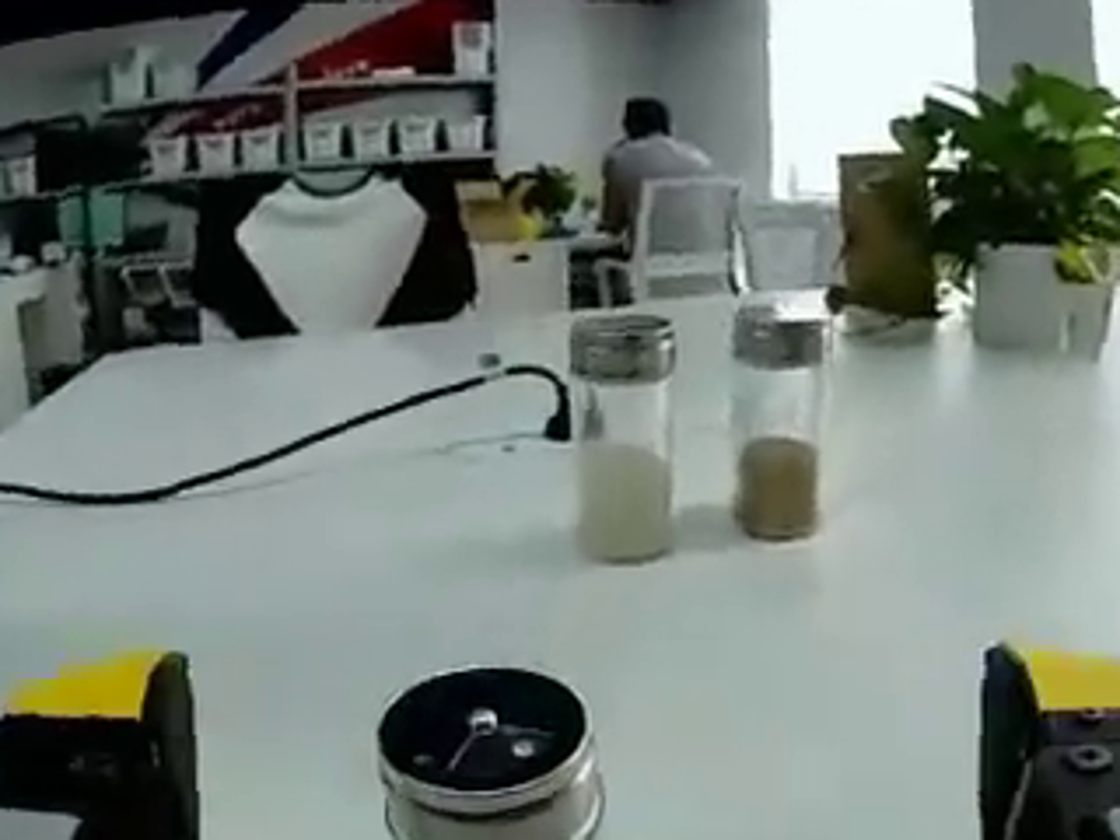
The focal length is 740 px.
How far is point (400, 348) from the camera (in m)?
0.939
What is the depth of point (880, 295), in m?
1.077
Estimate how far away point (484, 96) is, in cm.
492.0
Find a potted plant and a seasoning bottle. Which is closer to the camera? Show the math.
Potted plant: at (1041, 194), depth: about 77.5 cm
Seasoning bottle: at (621, 351), depth: about 35.0 cm
Comparison: 35.0 < 77.5
Closer to the camera: seasoning bottle
